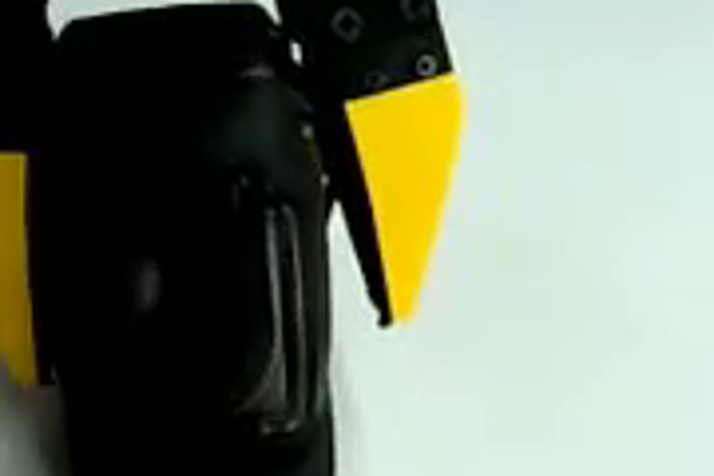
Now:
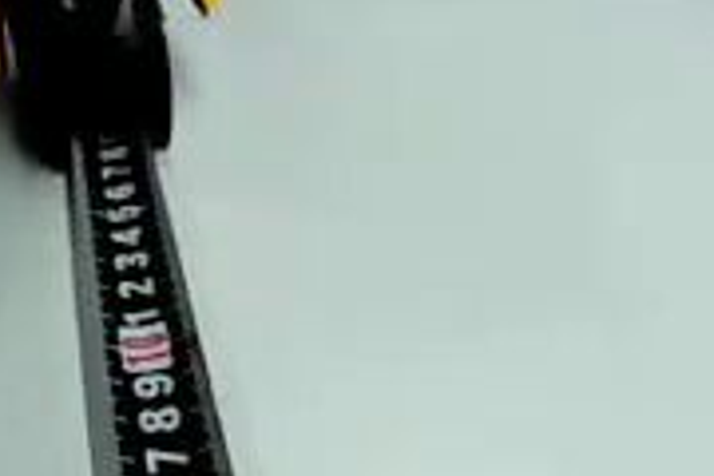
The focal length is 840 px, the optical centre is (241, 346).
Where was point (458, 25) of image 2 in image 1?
[703, 318]
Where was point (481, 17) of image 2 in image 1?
out of view
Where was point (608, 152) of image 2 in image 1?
out of view
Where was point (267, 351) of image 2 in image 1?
out of view
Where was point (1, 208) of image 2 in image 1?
out of view
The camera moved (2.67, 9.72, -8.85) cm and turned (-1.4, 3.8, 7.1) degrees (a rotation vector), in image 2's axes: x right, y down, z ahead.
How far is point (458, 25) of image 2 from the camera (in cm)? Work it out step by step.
Match in image 1: (703, 318)
Lens distortion: too large to triangulate
Depth by eye: about 30.2 cm
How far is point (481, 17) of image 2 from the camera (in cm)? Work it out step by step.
Match in image 1: out of view, so can't triangulate
Depth by eye: about 30.5 cm
